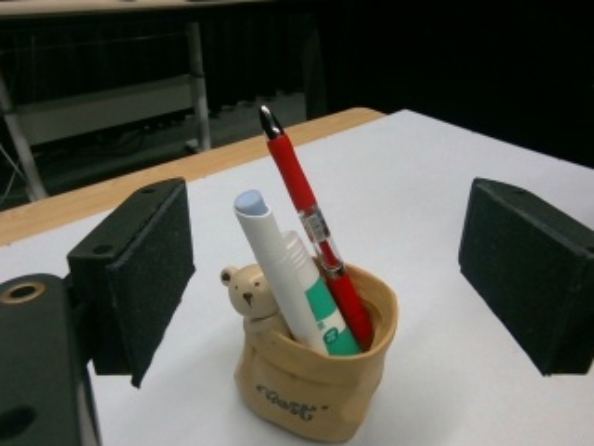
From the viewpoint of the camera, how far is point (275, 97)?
269.3 cm

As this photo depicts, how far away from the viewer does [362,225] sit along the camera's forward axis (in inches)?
15.78

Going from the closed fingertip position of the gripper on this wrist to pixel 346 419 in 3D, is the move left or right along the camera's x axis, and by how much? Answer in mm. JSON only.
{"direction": "right", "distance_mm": 20}

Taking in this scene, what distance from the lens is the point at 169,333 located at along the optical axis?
0.282 m

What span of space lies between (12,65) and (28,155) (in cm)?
47.8

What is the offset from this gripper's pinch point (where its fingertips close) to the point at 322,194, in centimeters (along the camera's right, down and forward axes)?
(2.3, -2.7, 34.1)

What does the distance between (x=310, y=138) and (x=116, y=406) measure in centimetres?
47.0

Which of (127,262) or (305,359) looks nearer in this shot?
(127,262)

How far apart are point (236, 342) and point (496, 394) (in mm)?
170

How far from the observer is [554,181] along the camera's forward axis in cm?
49.4

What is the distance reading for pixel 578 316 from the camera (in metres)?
0.078

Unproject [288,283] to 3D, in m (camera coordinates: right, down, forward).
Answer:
(-0.003, 0.025, 0.166)

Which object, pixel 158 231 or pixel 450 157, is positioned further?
pixel 450 157

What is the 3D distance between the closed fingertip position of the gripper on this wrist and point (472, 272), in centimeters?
4.7

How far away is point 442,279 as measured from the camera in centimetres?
33.8

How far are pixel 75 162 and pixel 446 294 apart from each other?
199.2 cm

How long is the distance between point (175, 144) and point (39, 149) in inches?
24.03

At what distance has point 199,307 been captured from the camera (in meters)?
0.304

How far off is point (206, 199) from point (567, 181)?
1.433ft

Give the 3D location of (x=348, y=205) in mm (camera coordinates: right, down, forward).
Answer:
(55, -19, 431)

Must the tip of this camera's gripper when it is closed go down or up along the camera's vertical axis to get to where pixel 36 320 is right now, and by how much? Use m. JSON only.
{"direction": "down", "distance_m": 0.019}

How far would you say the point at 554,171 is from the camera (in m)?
0.514

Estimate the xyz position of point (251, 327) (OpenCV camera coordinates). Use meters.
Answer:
(-0.022, 0.050, 0.191)

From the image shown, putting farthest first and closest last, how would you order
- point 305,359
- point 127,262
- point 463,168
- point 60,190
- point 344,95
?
1. point 60,190
2. point 344,95
3. point 463,168
4. point 305,359
5. point 127,262

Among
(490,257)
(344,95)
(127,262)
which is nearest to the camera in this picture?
(127,262)

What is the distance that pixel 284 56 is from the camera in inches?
102.63

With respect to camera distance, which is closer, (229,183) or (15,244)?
(15,244)
